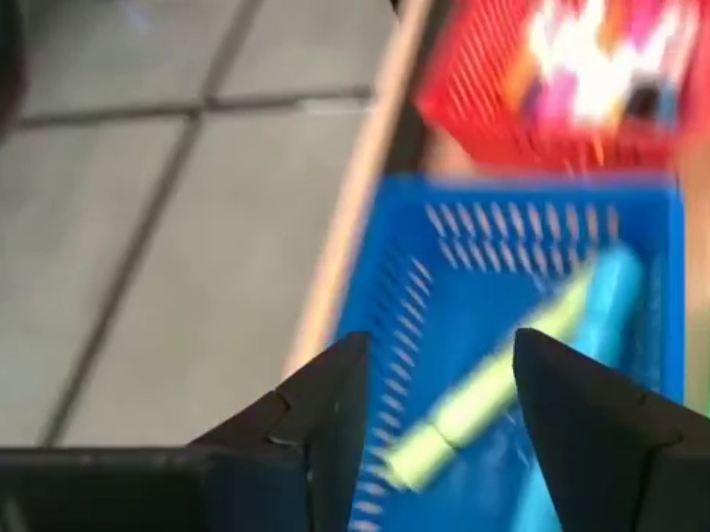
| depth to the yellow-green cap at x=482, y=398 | 7.4 in. |
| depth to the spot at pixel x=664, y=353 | 5.2 in. |
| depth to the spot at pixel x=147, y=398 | 52.5 in. |
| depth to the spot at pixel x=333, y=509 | 2.9 in. |
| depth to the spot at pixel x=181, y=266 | 59.1 in. |
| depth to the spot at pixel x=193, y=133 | 70.4 in. |
